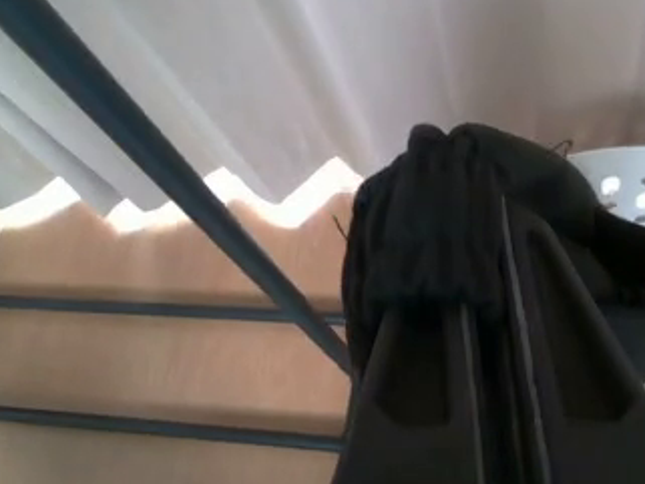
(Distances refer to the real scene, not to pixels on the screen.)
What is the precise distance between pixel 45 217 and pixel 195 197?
812mm

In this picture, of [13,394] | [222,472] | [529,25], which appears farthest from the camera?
[13,394]

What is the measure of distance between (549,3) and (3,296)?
911 millimetres

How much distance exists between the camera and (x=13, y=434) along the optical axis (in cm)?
98.4

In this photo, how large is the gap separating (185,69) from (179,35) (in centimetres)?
4.5

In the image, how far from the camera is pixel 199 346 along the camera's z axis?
3.153 feet

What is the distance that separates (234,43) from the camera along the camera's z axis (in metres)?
0.750

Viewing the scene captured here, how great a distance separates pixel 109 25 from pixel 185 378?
0.472m

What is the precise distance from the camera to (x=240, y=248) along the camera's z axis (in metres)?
0.501

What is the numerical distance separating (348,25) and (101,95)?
1.100 ft

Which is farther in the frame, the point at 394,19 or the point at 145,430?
the point at 145,430

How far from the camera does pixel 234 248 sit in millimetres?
499

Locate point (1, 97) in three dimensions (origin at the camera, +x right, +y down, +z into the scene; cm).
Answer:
(-37.7, -17.3, 85.4)

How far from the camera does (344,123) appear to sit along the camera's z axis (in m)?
0.795

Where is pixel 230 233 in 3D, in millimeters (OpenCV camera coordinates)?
(-63, -6, 485)

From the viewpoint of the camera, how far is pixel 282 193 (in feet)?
3.225

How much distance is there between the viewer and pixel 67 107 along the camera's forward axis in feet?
2.815

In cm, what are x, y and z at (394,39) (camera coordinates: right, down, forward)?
(7.3, -20.2, 65.3)

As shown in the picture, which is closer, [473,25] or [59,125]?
[473,25]

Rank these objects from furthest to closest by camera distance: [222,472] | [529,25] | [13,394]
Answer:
[13,394] > [222,472] > [529,25]

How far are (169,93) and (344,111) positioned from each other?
7.88 inches

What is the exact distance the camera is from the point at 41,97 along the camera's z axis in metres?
0.838

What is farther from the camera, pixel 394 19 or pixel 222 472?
pixel 222 472
